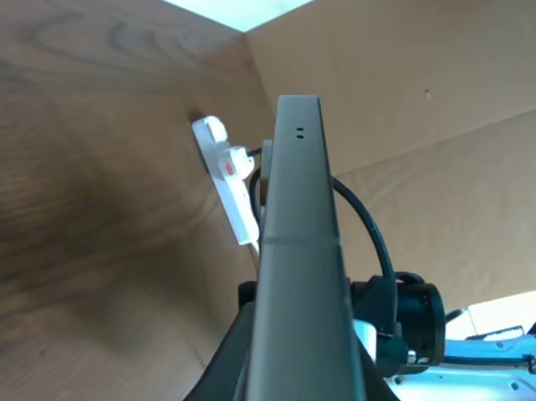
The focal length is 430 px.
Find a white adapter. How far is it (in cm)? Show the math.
Pixel: (230, 165)
Opposite edges: (215, 188), (250, 173)
Size in the image = √((250 − 215)² + (188 − 173)²) = 38 px
Physical size ≈ 6.0 cm
Depth = focal length × physical size / size in the image = 430 × 6.0 / 38 = 67.9 cm
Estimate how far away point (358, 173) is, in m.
1.051
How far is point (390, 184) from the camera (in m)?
1.033
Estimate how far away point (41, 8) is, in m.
0.437
